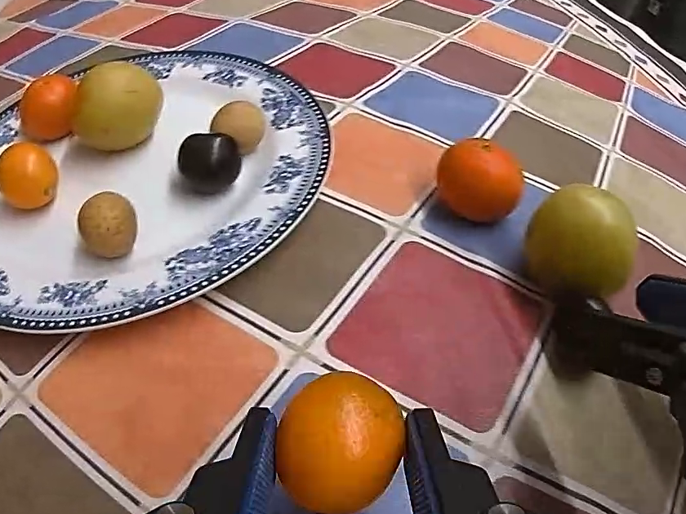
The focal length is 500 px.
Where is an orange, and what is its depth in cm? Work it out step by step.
Position in the image: (343, 427)
Endpoints: (305, 509), (370, 379)
Size in pixels = sqrt((370 - 305)**2 + (509 - 379)**2) = 145 px
Physical size ~ 3.4 cm
Depth = focal length * physical size / size in pixels = 500 * 3.4 / 145 = 11.7 cm
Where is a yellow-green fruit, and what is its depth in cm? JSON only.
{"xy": [579, 244], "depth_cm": 17.3}
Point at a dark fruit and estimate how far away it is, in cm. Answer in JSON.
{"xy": [207, 155], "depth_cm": 20.7}
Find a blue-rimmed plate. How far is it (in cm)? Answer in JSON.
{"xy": [11, 269], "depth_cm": 18.2}
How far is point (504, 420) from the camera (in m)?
0.164
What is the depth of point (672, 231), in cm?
23.6
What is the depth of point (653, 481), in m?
0.149
